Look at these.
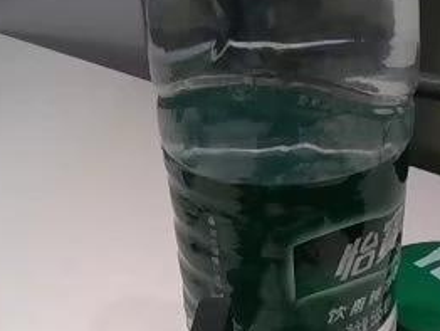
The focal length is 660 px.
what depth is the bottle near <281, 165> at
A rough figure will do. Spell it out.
One hundred forty-seven millimetres.
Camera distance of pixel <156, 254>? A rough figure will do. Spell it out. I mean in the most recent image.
Three hundred forty-three millimetres.
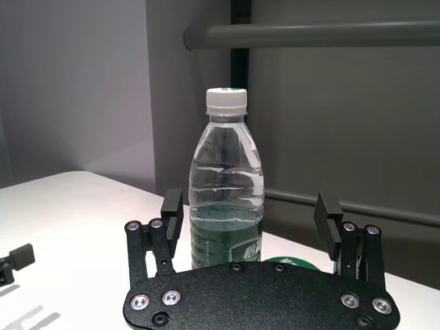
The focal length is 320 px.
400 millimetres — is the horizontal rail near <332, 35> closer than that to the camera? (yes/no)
No.
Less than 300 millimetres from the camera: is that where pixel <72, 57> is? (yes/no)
No.
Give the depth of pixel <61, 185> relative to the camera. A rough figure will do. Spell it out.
Six hundred seventy-nine millimetres.
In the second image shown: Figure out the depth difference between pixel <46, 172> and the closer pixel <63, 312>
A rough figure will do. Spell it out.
Five hundred eighteen millimetres.
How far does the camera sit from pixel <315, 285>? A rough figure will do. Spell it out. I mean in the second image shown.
One hundred seven millimetres.
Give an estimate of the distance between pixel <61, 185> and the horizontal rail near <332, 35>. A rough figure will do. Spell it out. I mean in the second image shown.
Six hundred twenty-one millimetres.
